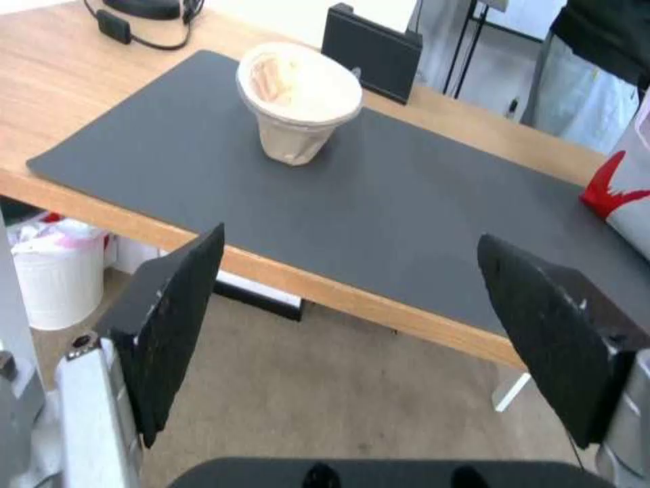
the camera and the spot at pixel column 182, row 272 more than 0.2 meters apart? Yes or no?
No
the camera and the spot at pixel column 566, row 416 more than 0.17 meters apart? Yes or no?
No
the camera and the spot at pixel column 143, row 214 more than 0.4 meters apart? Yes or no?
No
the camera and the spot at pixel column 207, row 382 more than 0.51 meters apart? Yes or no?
Yes
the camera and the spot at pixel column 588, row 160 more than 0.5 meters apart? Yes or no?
Yes
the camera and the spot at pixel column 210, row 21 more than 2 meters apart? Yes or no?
No
